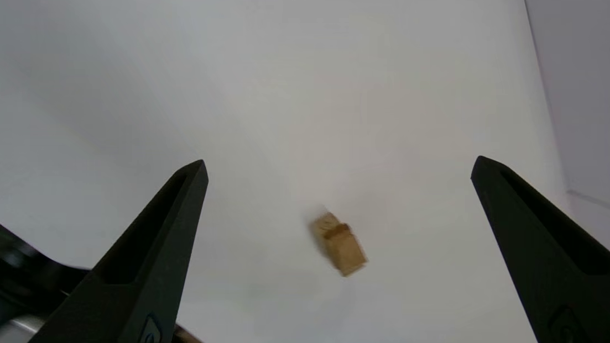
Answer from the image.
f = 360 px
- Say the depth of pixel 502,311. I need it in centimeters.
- Close to 62.1 cm.
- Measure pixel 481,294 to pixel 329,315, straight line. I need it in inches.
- About 11.2 in, straight-line.
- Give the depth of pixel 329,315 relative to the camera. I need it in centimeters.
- That's 48.6 cm.
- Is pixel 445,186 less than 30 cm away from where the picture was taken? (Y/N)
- N
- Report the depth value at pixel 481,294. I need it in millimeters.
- I'd estimate 585 mm.
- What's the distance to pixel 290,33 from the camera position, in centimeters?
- 35.8 cm from the camera.
